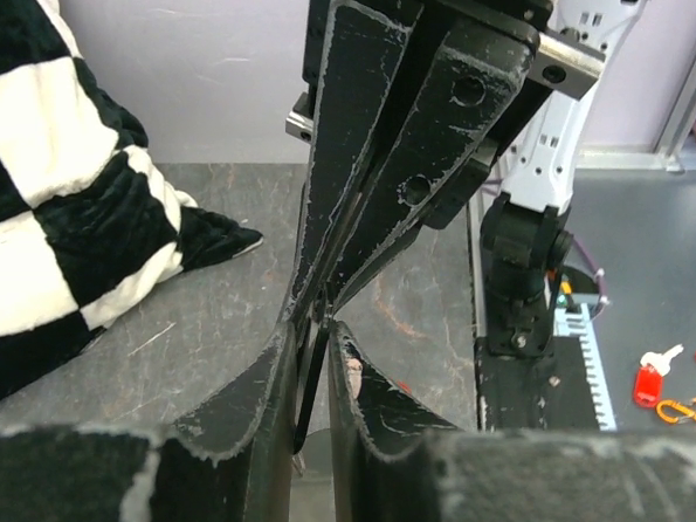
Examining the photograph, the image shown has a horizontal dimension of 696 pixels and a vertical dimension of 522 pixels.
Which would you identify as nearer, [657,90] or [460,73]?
[460,73]

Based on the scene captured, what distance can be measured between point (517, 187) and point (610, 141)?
1.296ft

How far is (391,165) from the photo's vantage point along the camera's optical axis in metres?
0.146

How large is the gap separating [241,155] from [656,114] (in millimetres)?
658

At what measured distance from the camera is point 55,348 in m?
0.569

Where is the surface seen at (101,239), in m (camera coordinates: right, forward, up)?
(-0.282, 0.560, 0.025)

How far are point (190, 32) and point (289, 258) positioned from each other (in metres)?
0.381

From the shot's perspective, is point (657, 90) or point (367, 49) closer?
point (367, 49)

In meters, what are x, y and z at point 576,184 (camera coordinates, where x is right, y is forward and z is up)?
(0.336, 0.769, 0.113)

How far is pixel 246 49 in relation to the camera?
0.767m

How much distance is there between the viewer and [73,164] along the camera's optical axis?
565mm

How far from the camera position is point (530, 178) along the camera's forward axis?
19.88 inches

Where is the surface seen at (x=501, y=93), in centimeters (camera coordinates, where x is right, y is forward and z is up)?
(3.6, 12.2, 4.0)

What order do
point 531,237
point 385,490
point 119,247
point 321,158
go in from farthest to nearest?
point 119,247
point 531,237
point 321,158
point 385,490

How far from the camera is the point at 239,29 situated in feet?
2.452

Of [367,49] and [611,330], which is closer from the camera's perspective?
[367,49]

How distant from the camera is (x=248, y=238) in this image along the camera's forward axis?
71.6 centimetres

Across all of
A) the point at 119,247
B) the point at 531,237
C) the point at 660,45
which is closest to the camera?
the point at 531,237

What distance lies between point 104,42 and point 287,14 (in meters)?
0.301

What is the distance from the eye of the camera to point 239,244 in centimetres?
71.0

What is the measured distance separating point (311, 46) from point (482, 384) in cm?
46.9

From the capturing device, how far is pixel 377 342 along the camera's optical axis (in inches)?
23.49

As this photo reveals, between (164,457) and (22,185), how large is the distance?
615mm
